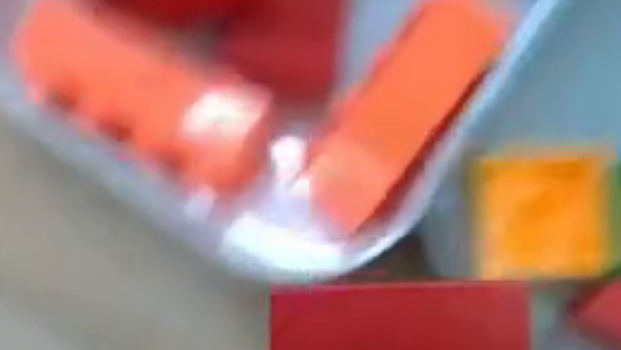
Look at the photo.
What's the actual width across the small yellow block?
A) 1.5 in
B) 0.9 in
A)
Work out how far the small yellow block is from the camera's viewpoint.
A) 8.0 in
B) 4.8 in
A)
